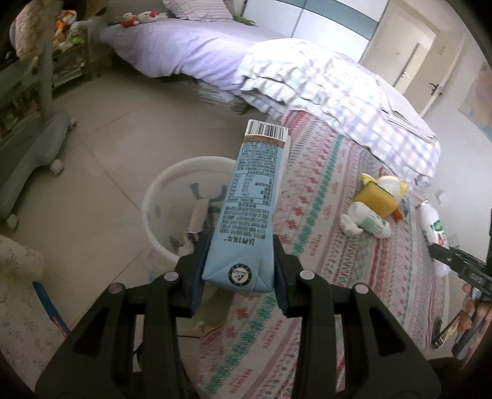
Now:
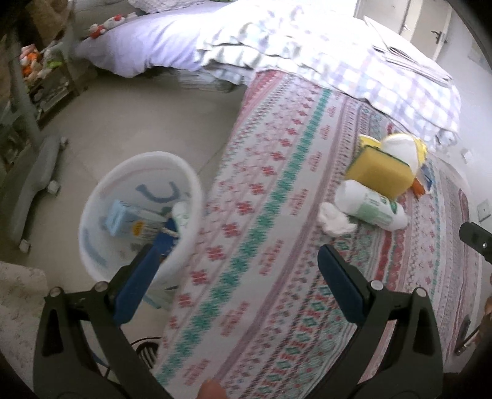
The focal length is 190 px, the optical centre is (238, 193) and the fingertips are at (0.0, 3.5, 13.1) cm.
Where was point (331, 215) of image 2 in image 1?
[348, 221]
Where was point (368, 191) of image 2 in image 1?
[370, 209]
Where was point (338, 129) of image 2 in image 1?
[347, 167]
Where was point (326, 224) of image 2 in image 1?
[345, 226]
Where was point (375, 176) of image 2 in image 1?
[374, 201]
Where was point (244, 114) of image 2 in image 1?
[289, 145]
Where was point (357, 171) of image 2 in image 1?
[363, 197]
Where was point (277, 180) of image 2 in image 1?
[314, 196]
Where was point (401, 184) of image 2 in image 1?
[388, 209]
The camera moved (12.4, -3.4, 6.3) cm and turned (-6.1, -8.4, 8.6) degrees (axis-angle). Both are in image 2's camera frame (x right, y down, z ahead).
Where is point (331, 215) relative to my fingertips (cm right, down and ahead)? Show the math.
Match in image 1: (348, 221)
Lens distortion: too large to triangulate
Estimated depth ≈ 18.1 cm
Right of the camera ≈ 9.7 cm
Down from the camera ≈ 2.3 cm
From the fingertips = (right, down, depth) − fingertips = (9.7, 2.3, 18.1) − (0.0, 3.5, 13.1) = (9.7, -1.2, 5.0) cm
Between the fingers? no
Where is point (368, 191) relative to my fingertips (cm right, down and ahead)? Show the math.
Match in image 1: (370, 209)
Lens distortion: too large to triangulate
Estimated depth ≈ 17.4 cm
Right of the camera ≈ 14.4 cm
Down from the camera ≈ -0.3 cm
From the fingertips = (right, down, depth) − fingertips = (14.4, -0.3, 17.4) − (0.0, 3.5, 13.1) = (14.4, -3.8, 4.3) cm
Between the fingers? no
